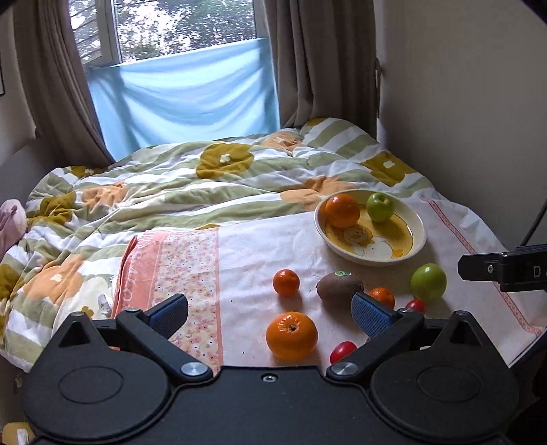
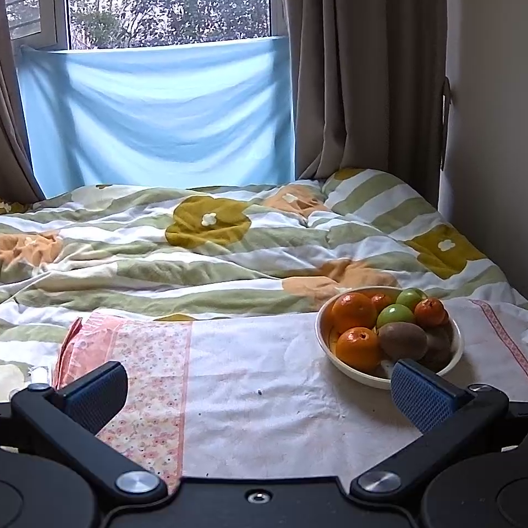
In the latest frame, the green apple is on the right.
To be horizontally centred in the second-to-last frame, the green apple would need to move left.
